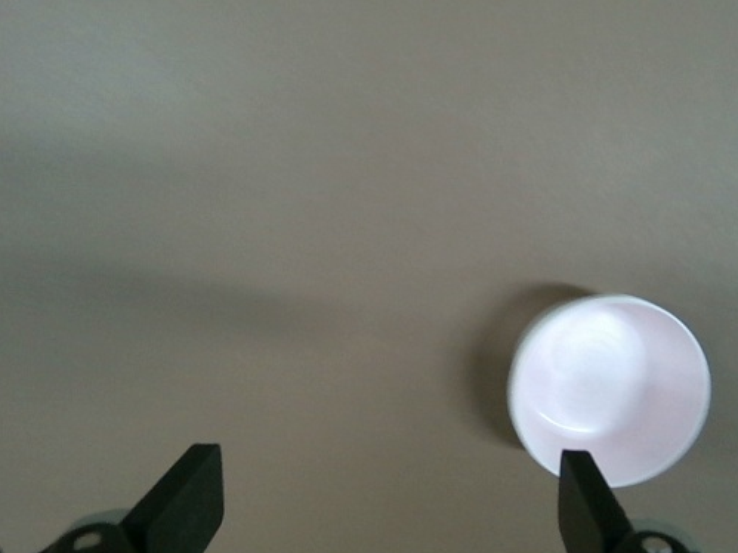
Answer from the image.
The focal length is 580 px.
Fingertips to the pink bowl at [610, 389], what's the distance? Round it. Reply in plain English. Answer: Estimated at 25 cm.
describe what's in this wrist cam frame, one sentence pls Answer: A round, pale container sits on a plain grey-brown surface at the right, with two dark gripper fingers poking in from the bottom edge.
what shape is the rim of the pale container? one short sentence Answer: Its rim is round.
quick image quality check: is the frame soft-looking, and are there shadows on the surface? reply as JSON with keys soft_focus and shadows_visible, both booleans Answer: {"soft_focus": true, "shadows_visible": true}
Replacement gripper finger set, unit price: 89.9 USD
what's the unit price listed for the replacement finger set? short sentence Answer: The listed unit price is 89.9 USD.
